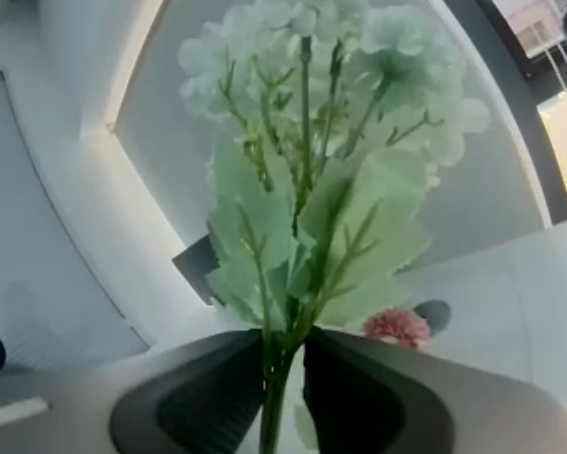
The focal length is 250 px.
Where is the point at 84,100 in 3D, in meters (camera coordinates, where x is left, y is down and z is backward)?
(0.843, -0.510, -0.824)

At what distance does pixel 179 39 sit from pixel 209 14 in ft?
0.480

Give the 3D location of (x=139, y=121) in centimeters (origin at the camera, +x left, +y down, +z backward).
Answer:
(60.2, -42.9, -91.2)

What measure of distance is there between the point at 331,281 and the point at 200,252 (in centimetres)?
73.4

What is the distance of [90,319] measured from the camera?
2.915 ft

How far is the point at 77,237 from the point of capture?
36.30 inches

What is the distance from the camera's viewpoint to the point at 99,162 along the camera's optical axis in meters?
1.041

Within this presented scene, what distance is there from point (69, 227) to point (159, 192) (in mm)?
430

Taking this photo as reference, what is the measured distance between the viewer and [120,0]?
511mm

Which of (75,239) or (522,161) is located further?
(75,239)

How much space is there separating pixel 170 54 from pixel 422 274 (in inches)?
35.67

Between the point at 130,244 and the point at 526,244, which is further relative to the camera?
the point at 130,244

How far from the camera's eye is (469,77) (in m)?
0.344

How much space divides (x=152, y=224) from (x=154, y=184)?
0.199 meters

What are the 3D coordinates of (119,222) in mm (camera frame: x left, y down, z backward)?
(754, -10, -1049)

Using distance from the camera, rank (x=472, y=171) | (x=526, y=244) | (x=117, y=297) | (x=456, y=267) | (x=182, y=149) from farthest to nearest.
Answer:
1. (x=117, y=297)
2. (x=182, y=149)
3. (x=472, y=171)
4. (x=456, y=267)
5. (x=526, y=244)

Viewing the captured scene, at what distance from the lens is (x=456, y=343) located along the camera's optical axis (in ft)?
0.814

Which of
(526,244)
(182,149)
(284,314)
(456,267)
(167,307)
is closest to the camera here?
(284,314)

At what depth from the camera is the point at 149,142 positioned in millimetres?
940

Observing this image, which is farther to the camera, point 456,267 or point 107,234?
point 107,234

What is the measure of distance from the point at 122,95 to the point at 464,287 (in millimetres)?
1330

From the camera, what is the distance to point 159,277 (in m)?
1.100

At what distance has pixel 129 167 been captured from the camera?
1128 millimetres
